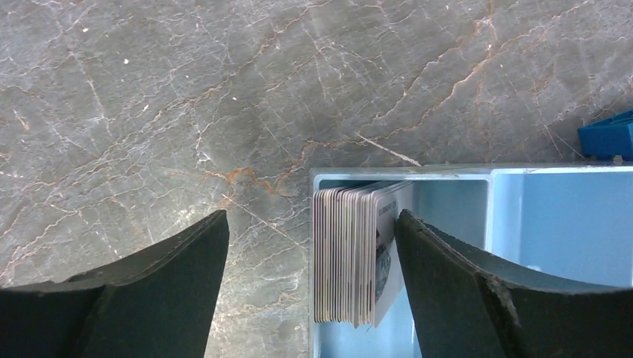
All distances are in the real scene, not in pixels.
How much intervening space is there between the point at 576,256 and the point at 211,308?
0.23 metres

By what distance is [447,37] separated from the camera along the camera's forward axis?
0.657 ft

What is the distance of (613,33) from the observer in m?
0.21

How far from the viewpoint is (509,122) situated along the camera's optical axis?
21.0 cm

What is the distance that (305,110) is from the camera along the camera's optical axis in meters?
0.20

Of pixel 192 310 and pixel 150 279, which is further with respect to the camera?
pixel 192 310

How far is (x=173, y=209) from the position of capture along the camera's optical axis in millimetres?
191

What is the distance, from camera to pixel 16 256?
184 millimetres

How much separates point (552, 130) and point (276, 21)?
0.19m

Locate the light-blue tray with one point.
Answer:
(448, 173)

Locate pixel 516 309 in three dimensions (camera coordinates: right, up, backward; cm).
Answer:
(3.8, -2.4, -6.0)

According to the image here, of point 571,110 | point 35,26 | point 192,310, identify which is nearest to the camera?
point 192,310

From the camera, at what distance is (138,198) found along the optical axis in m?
0.19

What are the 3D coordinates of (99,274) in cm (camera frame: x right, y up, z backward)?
(-5.2, -2.3, -7.7)

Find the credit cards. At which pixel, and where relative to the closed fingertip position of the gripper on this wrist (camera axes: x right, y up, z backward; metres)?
(351,253), offset (0.016, -0.013, 0.019)

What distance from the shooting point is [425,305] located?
110 mm

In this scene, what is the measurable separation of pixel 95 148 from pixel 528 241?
0.28 meters

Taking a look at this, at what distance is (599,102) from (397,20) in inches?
5.91

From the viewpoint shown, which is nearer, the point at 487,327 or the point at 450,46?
the point at 487,327
